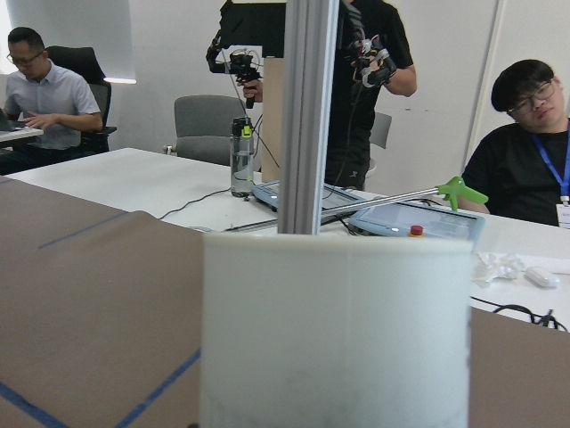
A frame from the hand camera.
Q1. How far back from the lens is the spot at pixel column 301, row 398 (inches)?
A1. approximately 4.0 in

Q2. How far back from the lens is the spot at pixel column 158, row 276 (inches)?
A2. approximately 24.7 in

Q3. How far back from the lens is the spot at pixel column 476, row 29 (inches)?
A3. approximately 83.1 in

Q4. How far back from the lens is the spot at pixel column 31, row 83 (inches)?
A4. approximately 89.2 in

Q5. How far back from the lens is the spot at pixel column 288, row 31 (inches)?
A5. approximately 21.2 in

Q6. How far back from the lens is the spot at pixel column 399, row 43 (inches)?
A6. approximately 58.3 in

